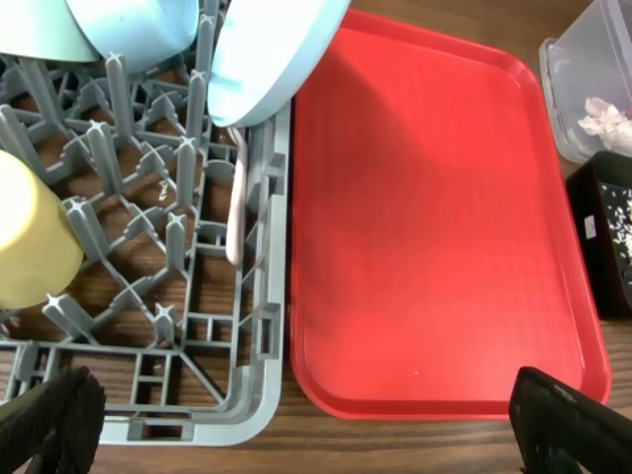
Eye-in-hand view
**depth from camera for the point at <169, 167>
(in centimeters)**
I'd estimate 34.3 centimeters.

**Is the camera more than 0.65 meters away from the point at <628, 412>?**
No

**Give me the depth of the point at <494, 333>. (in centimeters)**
Depth: 38.2 centimeters.

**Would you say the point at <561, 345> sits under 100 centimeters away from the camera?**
Yes

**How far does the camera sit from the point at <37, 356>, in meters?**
Maybe 0.262 meters.

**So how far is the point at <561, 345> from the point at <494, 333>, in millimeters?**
About 73 millimeters.

